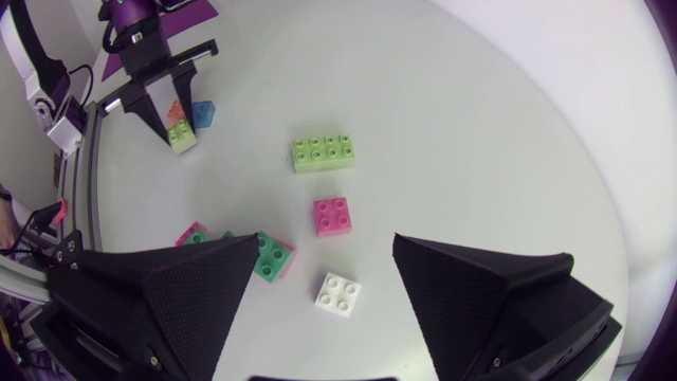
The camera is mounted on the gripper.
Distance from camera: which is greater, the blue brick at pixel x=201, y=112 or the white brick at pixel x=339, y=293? blue brick
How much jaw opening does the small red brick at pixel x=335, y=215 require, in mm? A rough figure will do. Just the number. 33
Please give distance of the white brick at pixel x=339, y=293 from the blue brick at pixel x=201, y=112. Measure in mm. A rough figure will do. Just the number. 263
